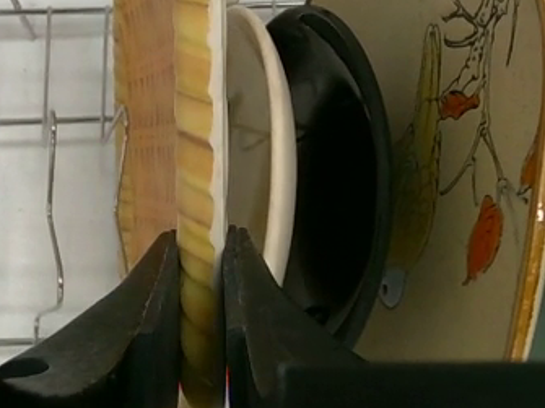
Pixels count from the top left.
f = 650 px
In this image, the black plate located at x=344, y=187 sits on the gripper's right.
